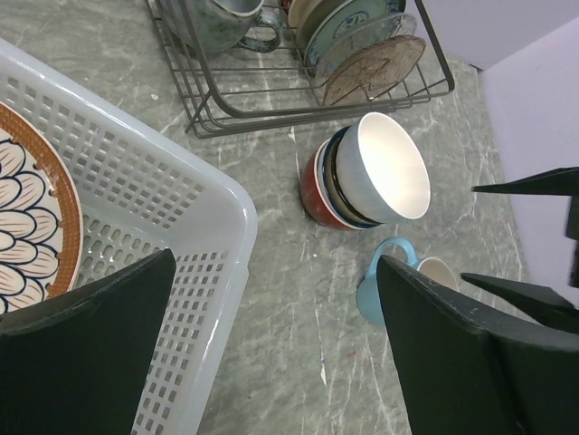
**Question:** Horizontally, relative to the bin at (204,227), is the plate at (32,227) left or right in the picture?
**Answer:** left

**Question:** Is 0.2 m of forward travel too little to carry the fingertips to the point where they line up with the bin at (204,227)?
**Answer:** No.

